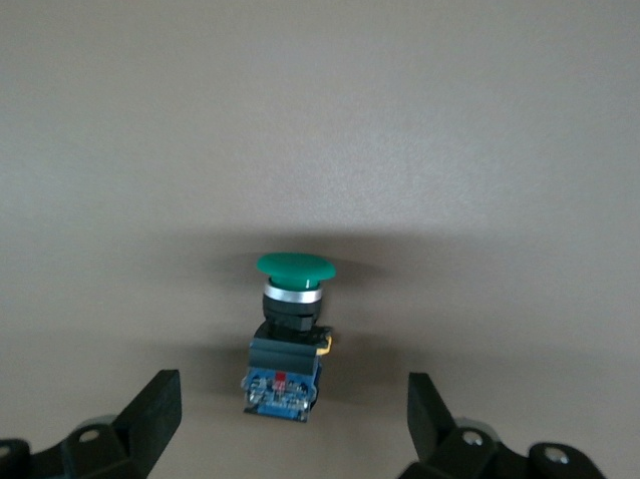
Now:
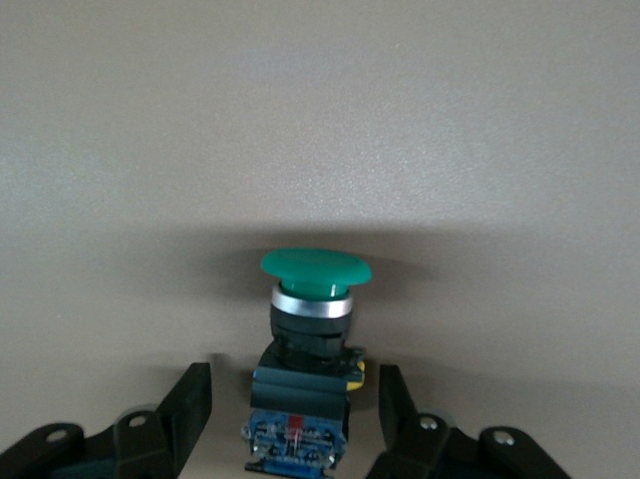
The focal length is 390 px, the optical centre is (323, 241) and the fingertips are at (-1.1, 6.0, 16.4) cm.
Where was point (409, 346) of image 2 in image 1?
[367, 324]
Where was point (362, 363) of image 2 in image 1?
[330, 336]
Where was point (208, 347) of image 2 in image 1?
[215, 326]
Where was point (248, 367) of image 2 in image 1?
[246, 338]
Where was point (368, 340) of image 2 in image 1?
[336, 320]
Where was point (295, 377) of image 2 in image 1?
[280, 345]
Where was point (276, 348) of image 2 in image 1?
[266, 325]
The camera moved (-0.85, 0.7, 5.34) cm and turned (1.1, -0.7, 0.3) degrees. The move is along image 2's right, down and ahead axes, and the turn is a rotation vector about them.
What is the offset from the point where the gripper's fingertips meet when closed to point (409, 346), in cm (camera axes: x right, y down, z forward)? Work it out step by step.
In image 1: (367, 324)
Lens distortion: small
With the camera's turn undone = (367, 324) rotated by (-1.1, 0.7, -0.3) degrees = (372, 332)
Parallax in x = 372 - 409 = -37 px
Pixels from centre = 372 - 323 = 49 px
Depth = (focal length * move right - pixels from centre * move ahead) / parallax = (390 * (-0.85) - 49 * 5.34) / (-37) = (-331.5 - 261.66) / (-37) = -593.16 / (-37) = 16.0 cm
Right of the camera = (x - centre x) * depth / focal length = (409 - 323) * 16.0 / 390 = 3.5 cm
Down from the camera = (y - centre y) * depth / focal length = (346 - 241) * 16.0 / 390 = 4.3 cm
Offset = (right, down, depth) - fingertips = (3.5, 4.3, 16.0) - (-1.1, 6.0, 16.4) = (4.6, -1.7, -0.4) cm
Between the fingers? maybe
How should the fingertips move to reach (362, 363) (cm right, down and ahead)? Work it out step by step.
In image 1: (330, 336)
Lens distortion: small
With the camera's turn undone = (330, 336) rotated by (-1.1, 0.7, -0.3) degrees = (335, 344)
Parallax in x = 335 - 362 = -27 px
Pixels from centre = 335 - 323 = 12 px
Depth = (focal length * move right - pixels from centre * move ahead) / parallax = (390 * (-0.85) - 12 * 5.34) / (-27) = (-331.5 - 64.08) / (-27) = -395.58 / (-27) = 14.7 cm
Right of the camera = (x - centre x) * depth / focal length = (362 - 323) * 14.7 / 390 = 1.5 cm
Down from the camera = (y - centre y) * depth / focal length = (363 - 241) * 14.7 / 390 = 4.6 cm
Offset = (right, down, depth) - fingertips = (1.5, 4.6, 14.7) - (-1.1, 6.0, 16.4) = (2.6, -1.4, -1.7) cm
Between the fingers? maybe
